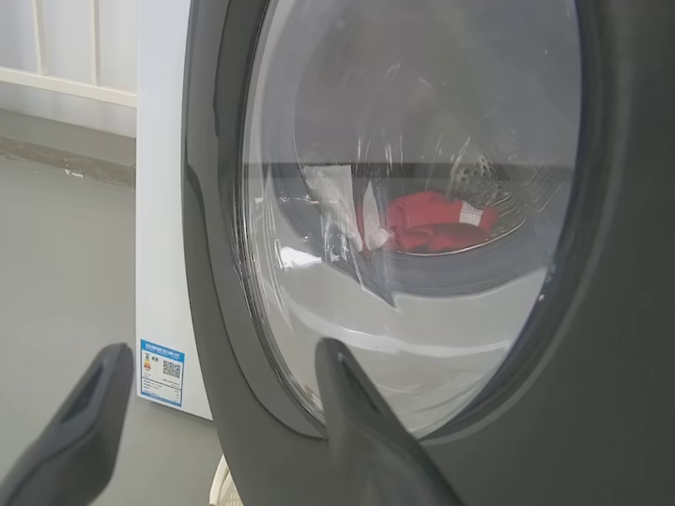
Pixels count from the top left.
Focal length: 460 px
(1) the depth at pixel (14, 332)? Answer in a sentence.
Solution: The depth is 707mm.
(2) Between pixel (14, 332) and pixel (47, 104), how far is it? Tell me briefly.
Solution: Around 921mm, point to point.
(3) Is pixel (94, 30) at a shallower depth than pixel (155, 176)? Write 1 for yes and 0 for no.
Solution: 0
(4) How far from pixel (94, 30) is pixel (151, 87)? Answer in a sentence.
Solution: My estimate is 992mm.
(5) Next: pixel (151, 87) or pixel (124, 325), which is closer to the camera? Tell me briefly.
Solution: Should be pixel (151, 87).
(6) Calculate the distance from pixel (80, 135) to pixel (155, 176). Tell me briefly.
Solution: Straight line: 1027mm.
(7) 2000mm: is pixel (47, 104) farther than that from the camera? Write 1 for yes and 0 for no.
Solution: 0
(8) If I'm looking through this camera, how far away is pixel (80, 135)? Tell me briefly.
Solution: Close to 1292mm.
